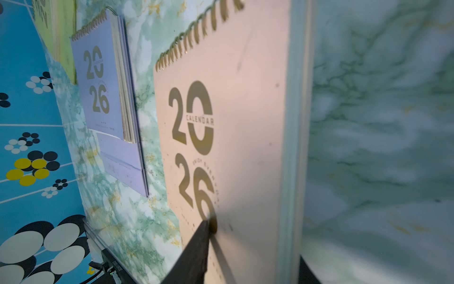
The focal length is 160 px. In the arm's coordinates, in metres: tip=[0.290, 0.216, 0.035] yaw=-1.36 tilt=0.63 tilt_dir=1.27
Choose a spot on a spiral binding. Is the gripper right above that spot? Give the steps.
Spiral binding: pixel (87, 28)
Going straight down, the gripper lands at: (236, 229)
Error right in the image ≈ -0.245 m
Error up in the image ≈ 0.163 m
Image right, in the arm's axes = (cos(yaw), sin(yaw)) = (cos(-1.36), sin(-1.36)) = (0.209, -0.978)
Image up, in the arm's axes = (-sin(yaw), cos(yaw)) = (0.978, 0.209)
Move = error right * image right + error up * image up = -0.245 * (0.209, -0.978) + 0.163 * (0.978, 0.209) = (0.108, 0.274) m
Target = tip + move = (0.290, 0.216) + (0.108, 0.274) = (0.398, 0.490) m
Length of the move = sqrt(0.108^2 + 0.274^2) = 0.295 m
Lined up (within 0.02 m)? 0.295 >= 0.02, so no
